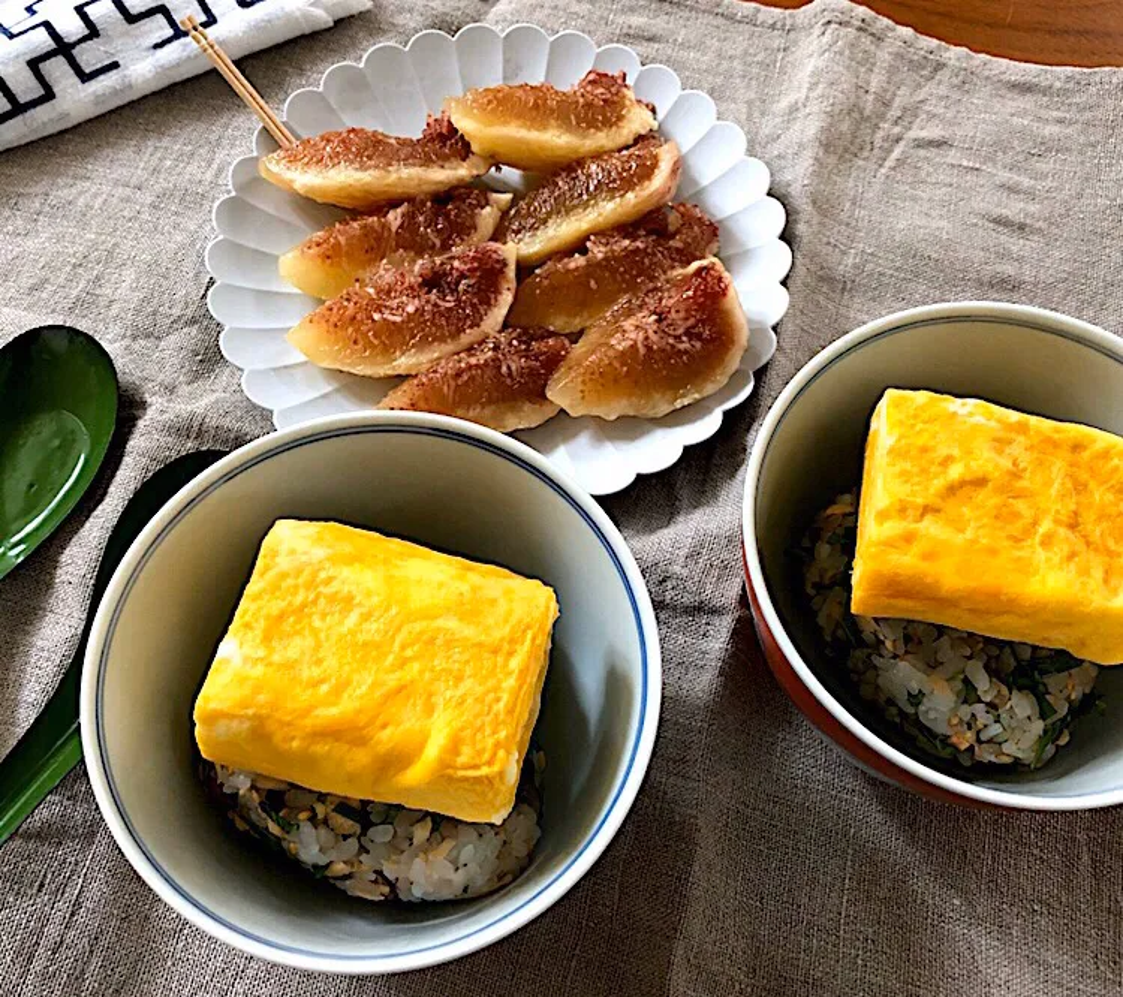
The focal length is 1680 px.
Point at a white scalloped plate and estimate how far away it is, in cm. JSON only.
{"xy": [405, 110], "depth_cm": 52.4}
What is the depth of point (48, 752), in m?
0.41
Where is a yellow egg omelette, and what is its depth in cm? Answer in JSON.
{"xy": [381, 672], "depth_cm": 34.4}
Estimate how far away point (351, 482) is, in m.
0.38
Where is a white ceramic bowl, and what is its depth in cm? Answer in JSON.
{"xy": [431, 512], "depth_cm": 39.3}
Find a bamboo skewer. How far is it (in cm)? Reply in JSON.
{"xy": [238, 83], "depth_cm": 50.3}
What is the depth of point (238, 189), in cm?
49.9
